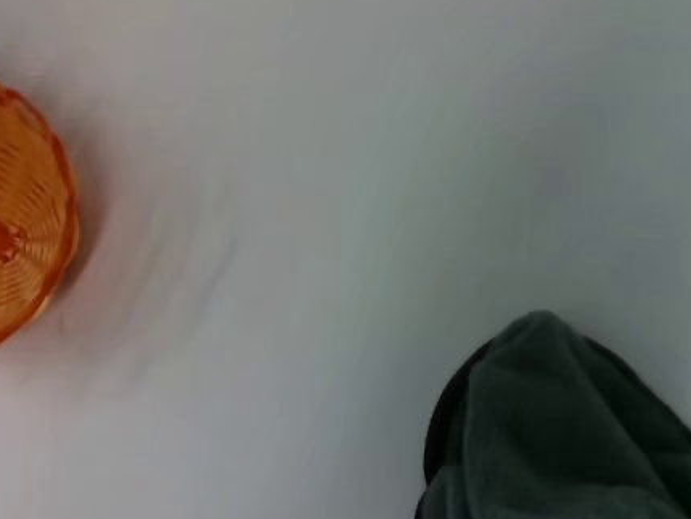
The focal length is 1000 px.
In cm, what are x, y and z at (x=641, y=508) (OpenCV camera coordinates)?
(9.6, 8.1, 32.9)

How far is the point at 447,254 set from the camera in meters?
0.389

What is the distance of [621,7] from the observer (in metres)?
0.384

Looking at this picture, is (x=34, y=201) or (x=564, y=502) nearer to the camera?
(x=564, y=502)

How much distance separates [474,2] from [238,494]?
216mm

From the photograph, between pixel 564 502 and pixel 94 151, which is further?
pixel 94 151

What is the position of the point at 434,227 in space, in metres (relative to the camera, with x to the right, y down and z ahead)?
(0.035, -0.013, 0.390)

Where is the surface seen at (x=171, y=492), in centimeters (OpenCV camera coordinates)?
(-7.1, 9.5, 40.4)

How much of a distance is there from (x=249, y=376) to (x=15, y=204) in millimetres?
121

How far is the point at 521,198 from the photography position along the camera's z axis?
0.386 meters

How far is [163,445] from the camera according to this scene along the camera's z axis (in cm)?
40.5

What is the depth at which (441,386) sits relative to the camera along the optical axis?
388 millimetres

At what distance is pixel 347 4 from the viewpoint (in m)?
0.400

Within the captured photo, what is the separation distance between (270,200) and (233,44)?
0.066 metres

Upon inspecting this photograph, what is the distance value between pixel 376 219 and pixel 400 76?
5.7 centimetres

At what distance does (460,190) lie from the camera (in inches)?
15.33

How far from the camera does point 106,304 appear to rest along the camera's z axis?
16.24 inches

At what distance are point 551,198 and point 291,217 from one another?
102 millimetres

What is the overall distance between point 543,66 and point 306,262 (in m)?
0.119

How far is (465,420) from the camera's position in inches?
14.52

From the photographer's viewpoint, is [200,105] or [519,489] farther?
[200,105]
